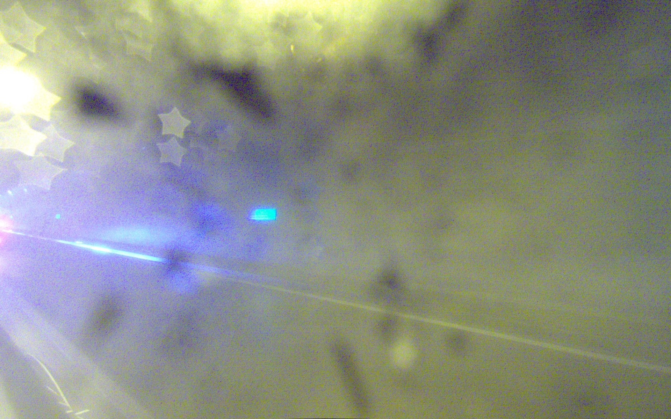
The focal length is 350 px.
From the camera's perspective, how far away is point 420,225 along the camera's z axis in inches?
261

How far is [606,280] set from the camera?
15.4ft

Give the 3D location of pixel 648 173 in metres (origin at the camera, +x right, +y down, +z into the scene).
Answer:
(4.14, -0.45, 4.54)

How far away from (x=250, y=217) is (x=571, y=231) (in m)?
7.80

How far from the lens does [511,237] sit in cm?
556

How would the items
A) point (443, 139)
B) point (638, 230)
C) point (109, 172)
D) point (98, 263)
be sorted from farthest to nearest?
point (109, 172) → point (98, 263) → point (443, 139) → point (638, 230)

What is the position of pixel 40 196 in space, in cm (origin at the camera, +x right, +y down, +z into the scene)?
(-2495, -104, 3003)

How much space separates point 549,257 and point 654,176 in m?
1.60

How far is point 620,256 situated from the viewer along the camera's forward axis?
4656 mm

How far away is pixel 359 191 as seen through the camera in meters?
7.67

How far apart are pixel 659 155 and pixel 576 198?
102cm

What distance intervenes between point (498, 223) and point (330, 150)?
4.00 meters

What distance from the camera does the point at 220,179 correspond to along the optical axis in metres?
11.3

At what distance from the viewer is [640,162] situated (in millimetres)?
4609

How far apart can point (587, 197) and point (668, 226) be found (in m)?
0.91

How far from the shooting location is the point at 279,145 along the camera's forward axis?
924 centimetres

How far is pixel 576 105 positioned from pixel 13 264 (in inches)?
613

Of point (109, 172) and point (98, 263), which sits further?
point (109, 172)

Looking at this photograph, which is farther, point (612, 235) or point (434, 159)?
point (434, 159)

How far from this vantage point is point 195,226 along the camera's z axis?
12304mm

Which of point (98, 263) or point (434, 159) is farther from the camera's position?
point (98, 263)

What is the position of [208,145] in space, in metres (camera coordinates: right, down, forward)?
(-3.97, -2.02, 11.40)

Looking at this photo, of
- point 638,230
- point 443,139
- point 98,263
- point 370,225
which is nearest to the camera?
point 638,230
